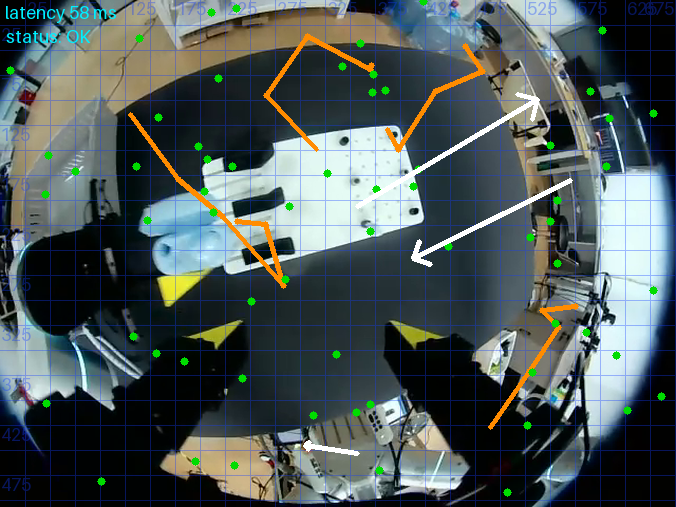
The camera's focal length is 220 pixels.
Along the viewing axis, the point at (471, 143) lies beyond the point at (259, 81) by 0.071 m.
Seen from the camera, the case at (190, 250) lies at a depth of 0.104 m.
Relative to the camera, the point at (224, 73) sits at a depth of 0.252 m.
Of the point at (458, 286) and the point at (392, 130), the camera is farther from the point at (458, 286).
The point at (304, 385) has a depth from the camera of 0.315 m.
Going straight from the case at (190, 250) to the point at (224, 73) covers 0.331 m.
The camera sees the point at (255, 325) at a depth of 0.294 m.
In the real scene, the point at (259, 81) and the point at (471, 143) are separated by 0.399 m, point to point.
